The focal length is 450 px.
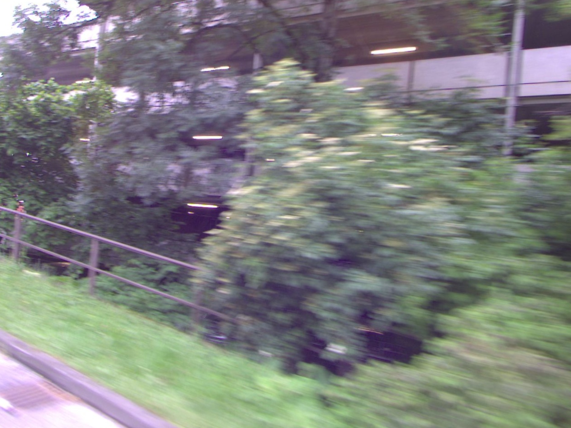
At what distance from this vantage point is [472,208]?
4962 mm

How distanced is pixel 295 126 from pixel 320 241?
72.1 inches

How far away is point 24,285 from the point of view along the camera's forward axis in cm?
685

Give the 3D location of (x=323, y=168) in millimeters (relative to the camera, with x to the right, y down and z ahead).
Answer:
(419, -479, 5060)

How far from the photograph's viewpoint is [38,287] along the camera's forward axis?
268 inches

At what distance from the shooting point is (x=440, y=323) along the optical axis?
188 inches

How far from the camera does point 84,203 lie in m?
8.91

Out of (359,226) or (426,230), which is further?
(359,226)

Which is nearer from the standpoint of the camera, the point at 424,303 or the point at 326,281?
the point at 424,303

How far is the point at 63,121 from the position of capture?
1133 centimetres

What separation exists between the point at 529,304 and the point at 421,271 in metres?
0.93

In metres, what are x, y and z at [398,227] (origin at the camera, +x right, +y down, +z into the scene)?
(1.14, 0.14, 4.69)

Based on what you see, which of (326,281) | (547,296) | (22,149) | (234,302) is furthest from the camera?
(22,149)

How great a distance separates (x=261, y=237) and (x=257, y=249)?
137 mm

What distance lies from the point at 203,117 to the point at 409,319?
5.33m

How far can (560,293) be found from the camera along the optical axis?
14.3 feet

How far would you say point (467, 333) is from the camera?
12.8 ft

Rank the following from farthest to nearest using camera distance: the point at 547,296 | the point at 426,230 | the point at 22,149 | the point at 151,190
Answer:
1. the point at 22,149
2. the point at 151,190
3. the point at 547,296
4. the point at 426,230

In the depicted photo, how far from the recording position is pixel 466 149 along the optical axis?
7.09 m

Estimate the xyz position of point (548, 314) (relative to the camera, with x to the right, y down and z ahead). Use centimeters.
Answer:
(238, 88, 427)

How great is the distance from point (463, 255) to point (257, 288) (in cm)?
232

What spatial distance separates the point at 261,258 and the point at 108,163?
532cm

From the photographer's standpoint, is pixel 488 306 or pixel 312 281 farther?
pixel 312 281
